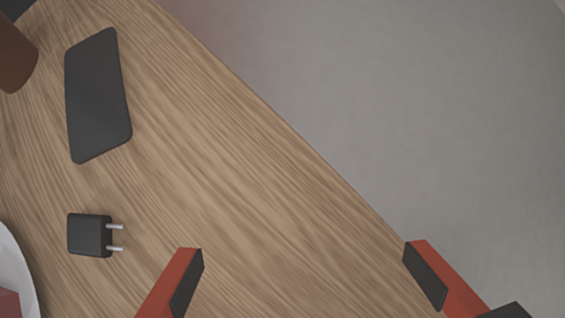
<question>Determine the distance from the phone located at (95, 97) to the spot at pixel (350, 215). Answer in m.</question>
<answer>Around 0.274 m.</answer>
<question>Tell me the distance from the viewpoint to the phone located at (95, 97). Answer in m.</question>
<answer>Around 0.225 m.</answer>
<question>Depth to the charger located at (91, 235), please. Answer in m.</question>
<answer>Around 0.184 m.</answer>
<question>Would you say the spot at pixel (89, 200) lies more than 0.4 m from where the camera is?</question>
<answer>No.</answer>
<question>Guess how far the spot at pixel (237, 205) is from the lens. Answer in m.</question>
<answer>Around 0.224 m.</answer>
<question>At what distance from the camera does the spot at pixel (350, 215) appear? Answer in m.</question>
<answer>Around 0.230 m.</answer>
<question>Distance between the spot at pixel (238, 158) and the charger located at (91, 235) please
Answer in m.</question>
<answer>Around 0.149 m.</answer>
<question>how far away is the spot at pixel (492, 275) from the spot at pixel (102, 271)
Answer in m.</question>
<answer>Around 1.393 m.</answer>
